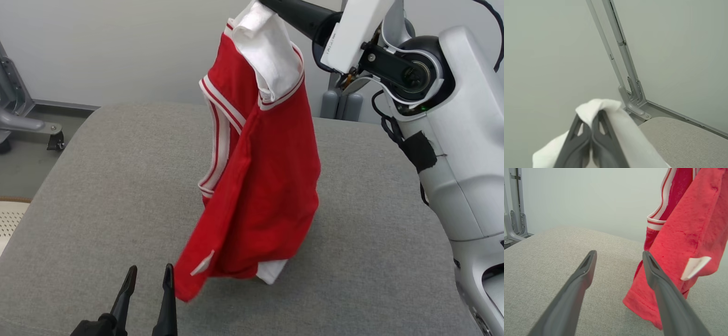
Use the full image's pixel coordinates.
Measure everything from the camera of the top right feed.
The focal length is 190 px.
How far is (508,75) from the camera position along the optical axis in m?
0.62

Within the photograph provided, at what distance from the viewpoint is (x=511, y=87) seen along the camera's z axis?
63.5 cm

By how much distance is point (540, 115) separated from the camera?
722 mm

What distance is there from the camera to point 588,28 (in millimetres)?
742

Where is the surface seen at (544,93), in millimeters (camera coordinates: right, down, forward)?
(-275, 36, 708)

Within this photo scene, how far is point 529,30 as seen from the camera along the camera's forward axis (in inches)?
24.64

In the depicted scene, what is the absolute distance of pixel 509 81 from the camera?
24.67 inches

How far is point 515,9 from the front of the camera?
0.59 m

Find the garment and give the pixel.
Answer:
(638, 158)

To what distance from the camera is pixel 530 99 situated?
0.68 m

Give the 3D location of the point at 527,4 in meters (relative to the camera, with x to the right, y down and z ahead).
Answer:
(-0.289, -0.264, 0.602)

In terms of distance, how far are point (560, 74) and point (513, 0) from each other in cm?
29.4
